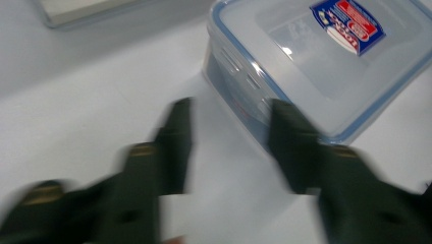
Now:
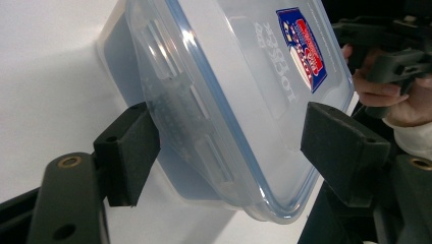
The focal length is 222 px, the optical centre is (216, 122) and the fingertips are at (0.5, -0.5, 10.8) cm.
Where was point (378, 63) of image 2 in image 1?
out of view
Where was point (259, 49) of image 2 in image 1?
[294, 40]
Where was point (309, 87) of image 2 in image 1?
[354, 52]
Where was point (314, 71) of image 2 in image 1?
[362, 37]
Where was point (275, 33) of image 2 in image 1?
[309, 23]
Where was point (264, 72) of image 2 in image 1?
[301, 54]
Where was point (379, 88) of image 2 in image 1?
out of view
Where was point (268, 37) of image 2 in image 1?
[302, 29]
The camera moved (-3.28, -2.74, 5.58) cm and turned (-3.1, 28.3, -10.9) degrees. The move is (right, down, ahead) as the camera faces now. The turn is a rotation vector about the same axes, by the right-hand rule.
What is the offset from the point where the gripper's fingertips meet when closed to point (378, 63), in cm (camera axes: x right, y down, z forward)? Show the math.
Match in image 1: out of view, so can't triangulate
Depth by eye ≈ 17.2 cm
Right of the camera ≈ 12.7 cm
Down from the camera ≈ -4.6 cm
Offset = (right, down, depth) - fingertips = (12.7, -4.6, 17.2) - (0.5, -0.5, 10.8) = (12.2, -4.1, 6.4) cm
If I closed now, would that point be between the fingertips? no
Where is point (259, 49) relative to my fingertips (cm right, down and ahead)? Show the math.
Match in image 1: (294, 40)
Lens distortion: small
Corrected for the turn = (294, 40) rotated by (3.1, -28.3, 10.9) degrees = (197, 37)
Parallax in x = 197 - 259 = -62 px
Pixels from centre = 197 - 216 = -19 px
Depth = (focal length * move right - pixels from centre * move ahead) / parallax = (222 * (-3.28) - (-19) * 5.58) / (-62) = (-728.16 - (-106.02)) / (-62) = -622.14 / (-62) = 10.0 cm
Right of the camera = (x - centre x) * depth / focal length = (259 - 216) * 10.0 / 222 = 1.9 cm
Down from the camera = (y - centre y) * depth / focal length = (49 - 122) * 10.0 / 222 = -3.3 cm
Offset = (right, down, depth) - fingertips = (1.9, -3.3, 10.0) - (0.5, -0.5, 10.8) = (1.4, -2.8, -0.8) cm
If I closed now, would that point be between the fingertips? no
